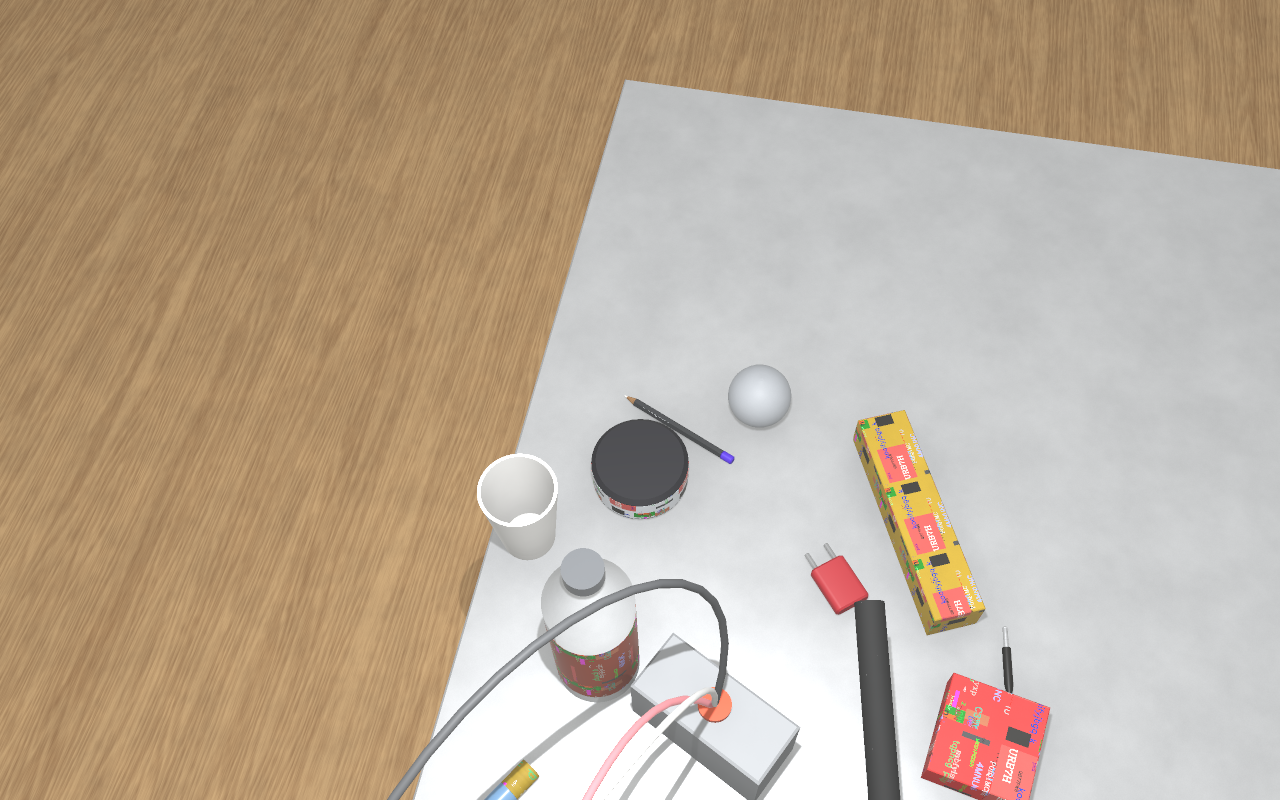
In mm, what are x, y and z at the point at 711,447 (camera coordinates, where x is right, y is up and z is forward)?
(64, -43, 1066)

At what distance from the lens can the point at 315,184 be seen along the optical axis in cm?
220.3

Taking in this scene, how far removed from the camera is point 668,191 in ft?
4.020

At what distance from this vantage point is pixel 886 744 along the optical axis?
813 millimetres

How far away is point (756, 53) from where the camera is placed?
92.41 inches

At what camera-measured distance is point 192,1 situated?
8.064ft

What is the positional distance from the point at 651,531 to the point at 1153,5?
1.925m

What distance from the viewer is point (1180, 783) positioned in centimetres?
91.9

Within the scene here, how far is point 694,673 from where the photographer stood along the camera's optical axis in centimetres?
89.9

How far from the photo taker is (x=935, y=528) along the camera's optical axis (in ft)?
3.249

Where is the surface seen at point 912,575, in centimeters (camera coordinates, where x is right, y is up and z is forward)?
(22.6, -14.5, 98.4)

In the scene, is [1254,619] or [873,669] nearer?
[873,669]

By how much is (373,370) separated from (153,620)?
1.705 ft

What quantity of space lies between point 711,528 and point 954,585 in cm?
20.9

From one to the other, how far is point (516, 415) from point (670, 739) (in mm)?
1060

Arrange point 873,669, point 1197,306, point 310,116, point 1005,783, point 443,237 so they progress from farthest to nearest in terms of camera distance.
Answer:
point 310,116 → point 443,237 → point 1197,306 → point 1005,783 → point 873,669

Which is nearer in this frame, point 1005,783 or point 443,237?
point 1005,783
